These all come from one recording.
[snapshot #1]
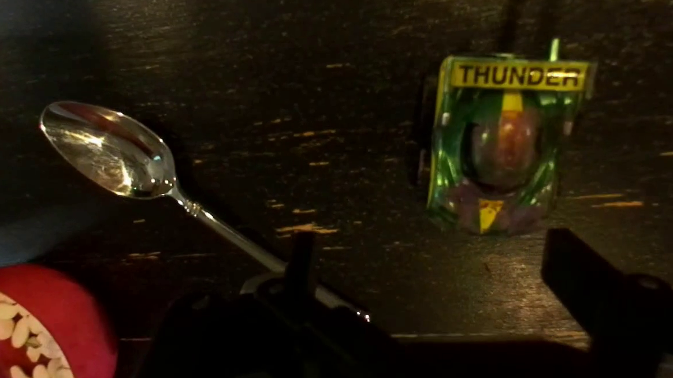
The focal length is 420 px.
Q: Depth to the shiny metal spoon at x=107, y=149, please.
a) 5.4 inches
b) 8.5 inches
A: b
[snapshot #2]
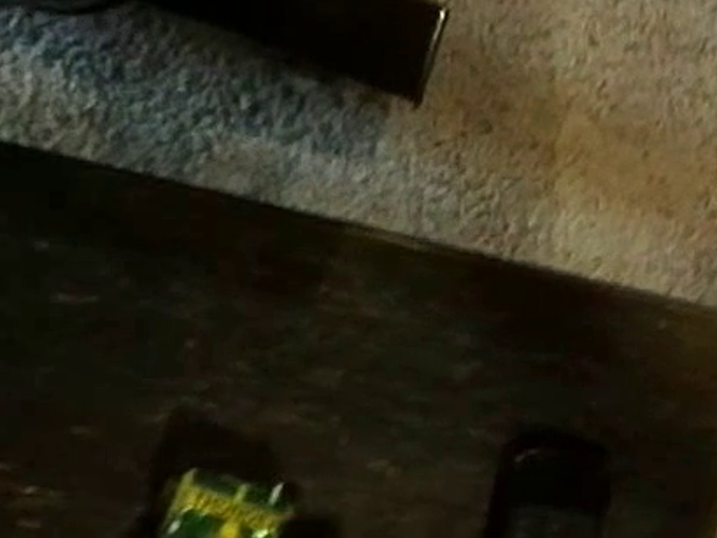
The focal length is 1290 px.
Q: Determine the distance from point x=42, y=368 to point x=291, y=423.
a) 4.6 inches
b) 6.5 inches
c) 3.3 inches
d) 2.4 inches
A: a
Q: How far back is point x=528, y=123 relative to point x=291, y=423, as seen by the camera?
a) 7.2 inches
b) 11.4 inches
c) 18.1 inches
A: c
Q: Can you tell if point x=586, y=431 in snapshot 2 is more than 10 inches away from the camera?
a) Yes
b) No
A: a
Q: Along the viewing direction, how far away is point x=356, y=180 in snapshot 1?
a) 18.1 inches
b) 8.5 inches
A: b
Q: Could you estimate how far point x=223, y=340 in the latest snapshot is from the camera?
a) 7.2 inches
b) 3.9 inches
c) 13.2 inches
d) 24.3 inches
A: d
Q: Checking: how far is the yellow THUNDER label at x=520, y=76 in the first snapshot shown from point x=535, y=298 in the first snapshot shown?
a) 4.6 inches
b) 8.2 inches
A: a
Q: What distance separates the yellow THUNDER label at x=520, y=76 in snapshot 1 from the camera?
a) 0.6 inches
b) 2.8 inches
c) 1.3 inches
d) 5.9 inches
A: d
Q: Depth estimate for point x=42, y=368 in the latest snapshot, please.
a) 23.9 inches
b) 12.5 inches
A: a
